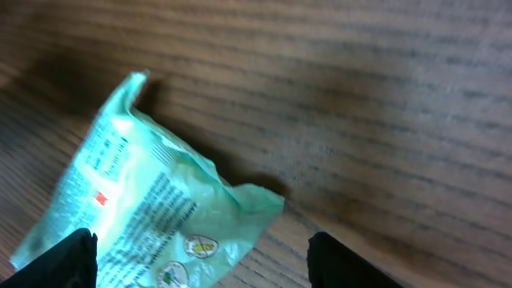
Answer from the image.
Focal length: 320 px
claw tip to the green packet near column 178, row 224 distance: 0.021 meters.
